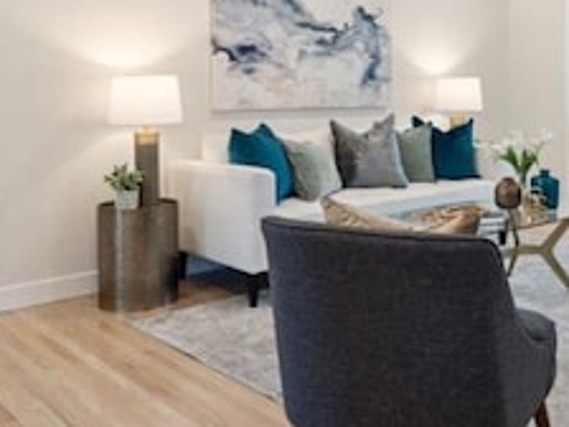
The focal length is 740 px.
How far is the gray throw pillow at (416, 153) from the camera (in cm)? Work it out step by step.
Edge pixels: (413, 125), (417, 182)
Physical size ≈ 39.4 cm
Size in the image = √((417 - 413)² + (182 - 125)²) = 57 px
Distance from the camera = focal length × physical size / size in the image = 740 × 39.4 / 57 = 511.5 cm
